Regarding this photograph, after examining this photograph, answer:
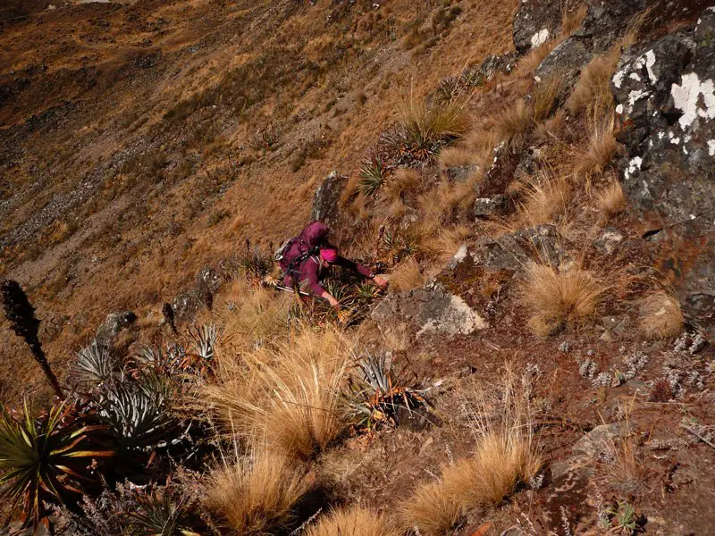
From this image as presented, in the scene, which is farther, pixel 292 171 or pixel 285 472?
pixel 292 171

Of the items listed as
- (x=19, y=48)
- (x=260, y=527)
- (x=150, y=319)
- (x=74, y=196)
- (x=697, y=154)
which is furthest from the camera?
(x=19, y=48)

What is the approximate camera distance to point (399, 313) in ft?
15.4

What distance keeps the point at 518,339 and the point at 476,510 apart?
166cm

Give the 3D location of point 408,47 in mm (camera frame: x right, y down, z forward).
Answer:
(1790, -7673, 15250)

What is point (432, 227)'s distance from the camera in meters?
6.25

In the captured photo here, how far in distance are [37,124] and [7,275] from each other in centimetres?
2561

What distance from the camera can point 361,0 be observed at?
22203 millimetres

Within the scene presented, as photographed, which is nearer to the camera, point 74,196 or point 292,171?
point 292,171

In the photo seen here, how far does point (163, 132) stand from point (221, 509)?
25.1 metres

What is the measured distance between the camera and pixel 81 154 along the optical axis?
27.7m

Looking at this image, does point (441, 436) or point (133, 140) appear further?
point (133, 140)

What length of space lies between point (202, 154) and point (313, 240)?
15358 mm

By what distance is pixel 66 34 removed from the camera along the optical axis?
5394cm

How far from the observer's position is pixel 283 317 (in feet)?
19.6

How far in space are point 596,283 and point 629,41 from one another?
12.3ft

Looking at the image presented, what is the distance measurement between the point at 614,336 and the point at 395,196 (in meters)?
4.68

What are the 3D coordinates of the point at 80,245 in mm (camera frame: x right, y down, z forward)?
(-11391, -939, 18031)

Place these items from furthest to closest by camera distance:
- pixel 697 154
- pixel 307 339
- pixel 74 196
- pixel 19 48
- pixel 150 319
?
1. pixel 19 48
2. pixel 74 196
3. pixel 150 319
4. pixel 307 339
5. pixel 697 154

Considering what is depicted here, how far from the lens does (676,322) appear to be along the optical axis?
9.88 feet

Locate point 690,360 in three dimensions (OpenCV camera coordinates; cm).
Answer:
(211, 59, 278)

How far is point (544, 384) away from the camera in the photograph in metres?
3.17

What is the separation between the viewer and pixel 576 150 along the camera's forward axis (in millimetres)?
5098
